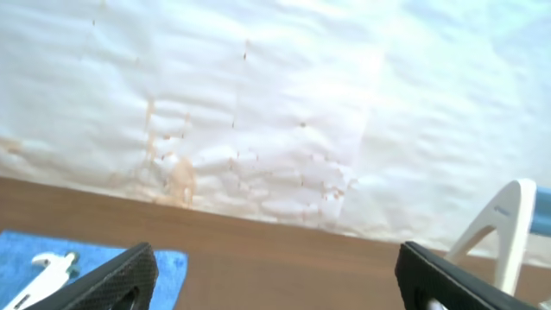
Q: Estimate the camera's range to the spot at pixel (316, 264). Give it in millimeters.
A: 563 mm
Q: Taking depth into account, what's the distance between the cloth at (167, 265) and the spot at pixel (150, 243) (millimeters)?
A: 76 mm
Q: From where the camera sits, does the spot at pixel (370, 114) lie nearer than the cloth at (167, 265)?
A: no
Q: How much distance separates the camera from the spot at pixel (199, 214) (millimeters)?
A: 633 mm
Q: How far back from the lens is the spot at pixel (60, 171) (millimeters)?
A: 604 mm
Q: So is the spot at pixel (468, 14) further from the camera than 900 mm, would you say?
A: no
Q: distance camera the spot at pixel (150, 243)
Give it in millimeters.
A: 503 mm
